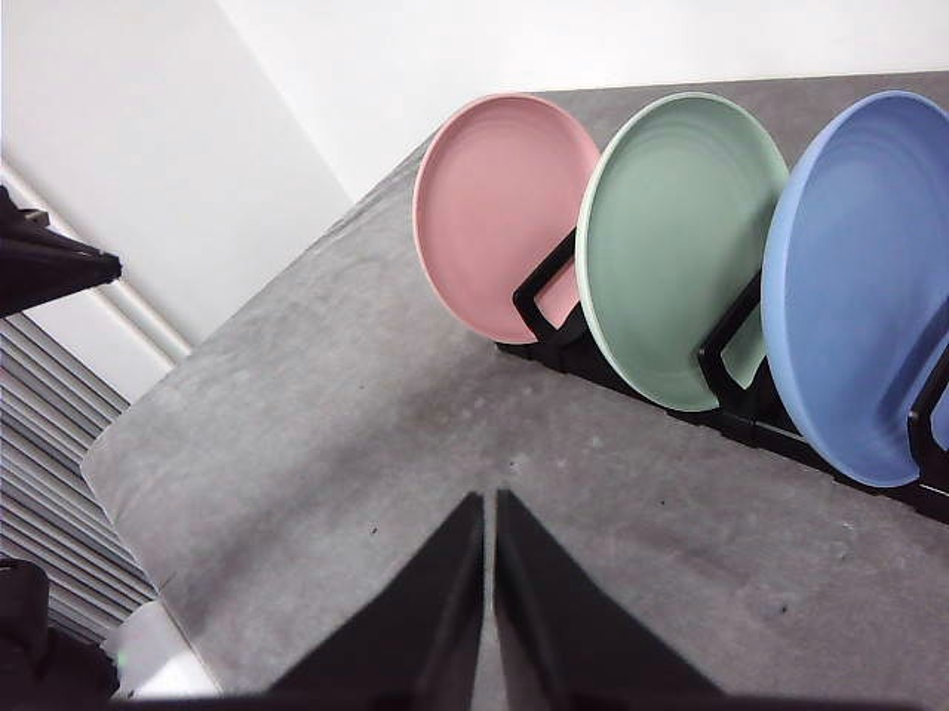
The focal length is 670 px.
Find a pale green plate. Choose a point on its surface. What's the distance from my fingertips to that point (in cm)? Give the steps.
Where the fingertips would meet: pixel (491, 513), depth ≈ 12.3 cm
Pale green plate: pixel (687, 184), depth ≈ 43.0 cm
Ahead = object depth − fingertip depth = 43.0 − 12.3 = 30.7 cm
Right of the fingertips ≈ 12.8 cm
Down from the fingertips ≈ -13.8 cm
Total distance = √(ahead² + right² + down²) = √(30.7² + 12.8² + (-13.8)²) = 36.0 cm
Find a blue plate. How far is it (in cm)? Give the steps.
Position in the image: (854, 277)
Edges: (855, 104), (855, 477)
Span in the image = 477 − 104 = 373 px
True span ≈ 18.7 cm
Depth = focal length × true span ÷ span in the image = 670 × 18.7 ÷ 373 = 33.6 cm
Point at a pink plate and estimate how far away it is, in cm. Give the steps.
Position in the image: (509, 163)
Edges: (455, 315), (532, 97)
Span in the image = √((532 − 455)² + (315 − 97)²) = 231 px
True span ≈ 18.7 cm
Depth = focal length × true span ÷ span in the image = 670 × 18.7 ÷ 231 = 54.2 cm
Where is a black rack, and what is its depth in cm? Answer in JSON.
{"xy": [749, 415], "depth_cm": 42.5}
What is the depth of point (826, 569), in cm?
36.7
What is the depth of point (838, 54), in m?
0.67
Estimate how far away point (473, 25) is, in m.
0.98
